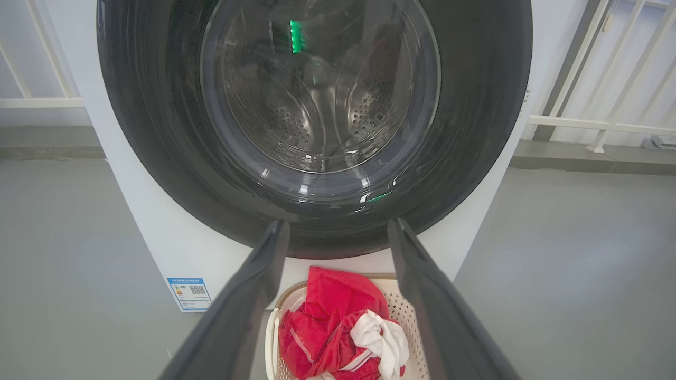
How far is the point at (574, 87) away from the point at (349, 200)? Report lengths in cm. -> 167.1 cm
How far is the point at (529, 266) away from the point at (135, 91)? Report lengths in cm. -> 102.7 cm
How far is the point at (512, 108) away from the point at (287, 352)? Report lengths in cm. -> 50.1 cm
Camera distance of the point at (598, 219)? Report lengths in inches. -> 40.5 in
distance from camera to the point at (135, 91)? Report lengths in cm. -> 28.2 cm
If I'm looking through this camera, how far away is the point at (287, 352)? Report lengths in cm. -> 43.9 cm
